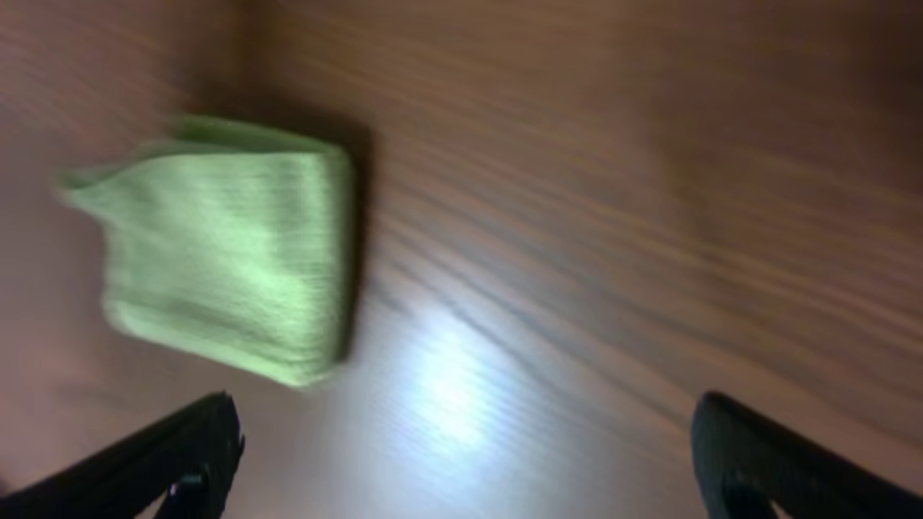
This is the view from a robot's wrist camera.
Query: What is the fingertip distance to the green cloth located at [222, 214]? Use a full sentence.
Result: The distance from the fingertips to the green cloth located at [222, 214] is 0.208 m.
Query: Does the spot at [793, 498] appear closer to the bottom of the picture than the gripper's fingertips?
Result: Yes.
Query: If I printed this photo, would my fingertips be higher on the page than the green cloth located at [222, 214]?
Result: No.
